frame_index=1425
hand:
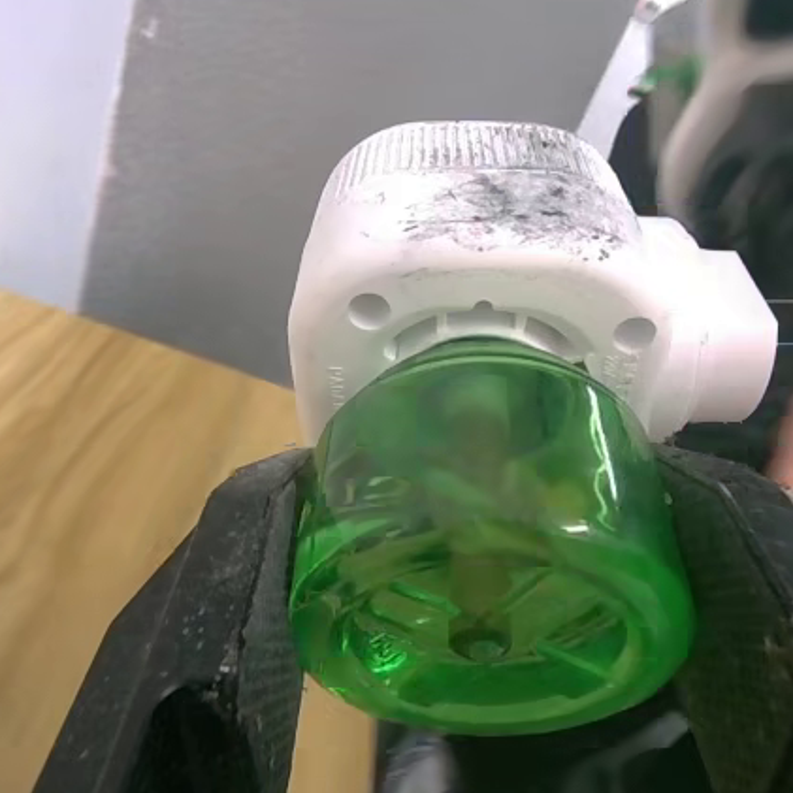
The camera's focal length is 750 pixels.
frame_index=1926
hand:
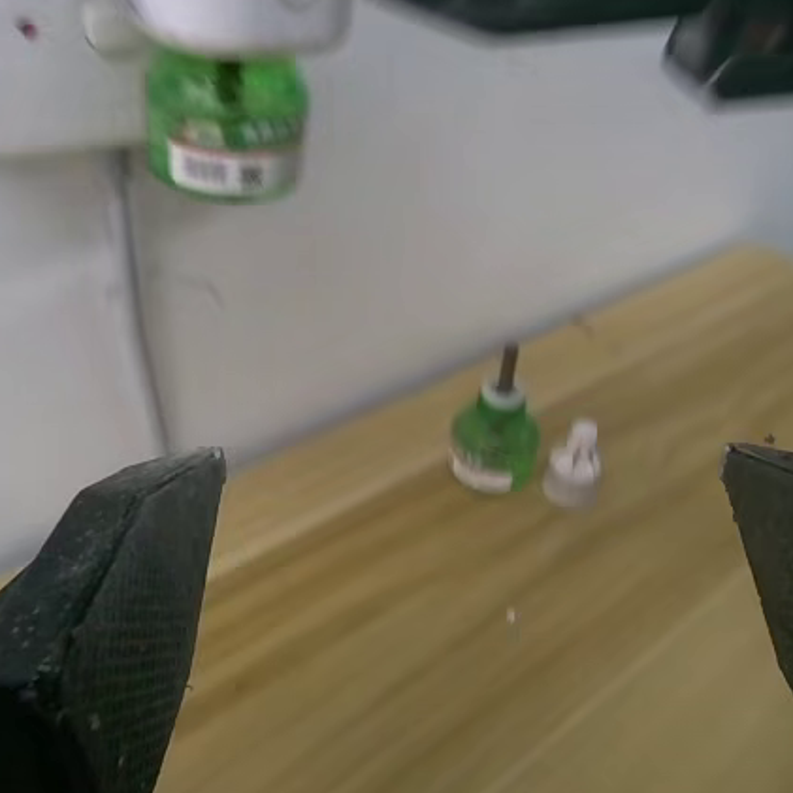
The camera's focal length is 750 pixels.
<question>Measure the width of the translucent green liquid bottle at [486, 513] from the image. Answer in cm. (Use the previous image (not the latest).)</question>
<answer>4.1 cm</answer>
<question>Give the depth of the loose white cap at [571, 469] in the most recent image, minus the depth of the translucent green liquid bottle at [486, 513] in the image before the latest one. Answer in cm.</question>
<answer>29.9 cm</answer>
